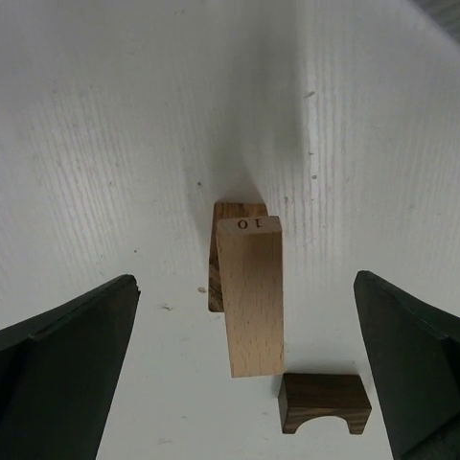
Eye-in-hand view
Distance of the tan block at pixel column 255, row 327 from the gripper fingertips?
roughly 0.024 m
Distance of the dark arch block at pixel column 324, row 403 from the gripper fingertips?
roughly 0.158 m
Distance of the wood block tower at pixel column 249, row 288 from the gripper fingertips?
roughly 0.004 m
